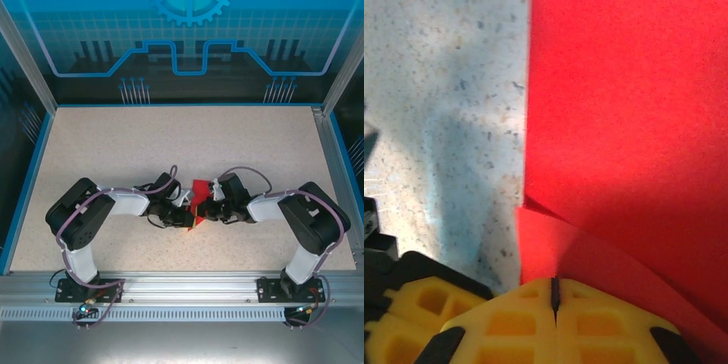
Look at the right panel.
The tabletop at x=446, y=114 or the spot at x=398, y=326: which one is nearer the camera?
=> the spot at x=398, y=326
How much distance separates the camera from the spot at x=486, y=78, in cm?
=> about 11.6 cm
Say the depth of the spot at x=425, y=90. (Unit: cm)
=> about 16.1 cm
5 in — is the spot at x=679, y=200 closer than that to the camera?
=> yes
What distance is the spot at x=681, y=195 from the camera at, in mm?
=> about 64 mm
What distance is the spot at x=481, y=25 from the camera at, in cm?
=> about 11.4 cm
